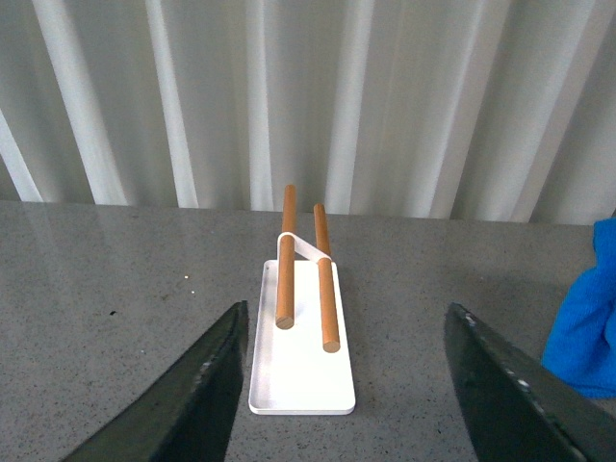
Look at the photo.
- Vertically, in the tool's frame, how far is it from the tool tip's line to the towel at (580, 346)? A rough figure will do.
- down: 0.21 meters
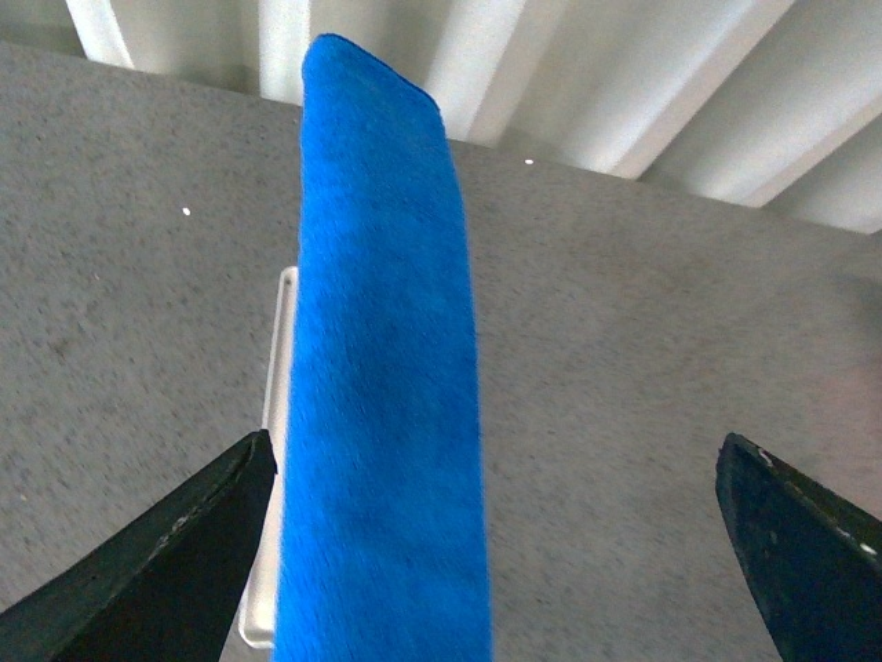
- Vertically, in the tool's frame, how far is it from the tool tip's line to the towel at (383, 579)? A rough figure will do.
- down: 0.10 meters
